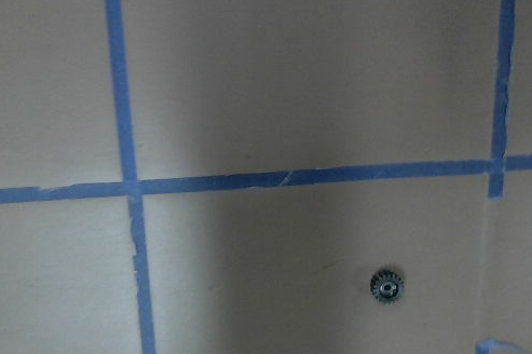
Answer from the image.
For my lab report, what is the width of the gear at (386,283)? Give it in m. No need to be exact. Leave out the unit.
0.02
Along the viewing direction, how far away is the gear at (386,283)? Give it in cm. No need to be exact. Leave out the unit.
34
